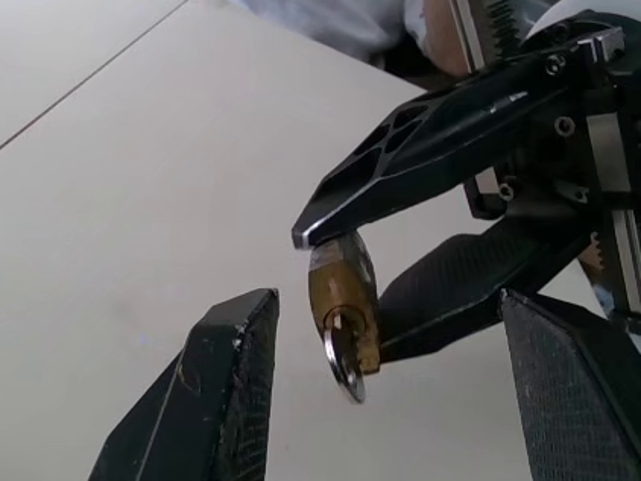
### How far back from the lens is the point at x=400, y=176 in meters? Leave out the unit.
0.114

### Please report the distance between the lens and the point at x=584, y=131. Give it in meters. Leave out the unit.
0.134

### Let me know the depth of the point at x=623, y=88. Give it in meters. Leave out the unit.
0.125

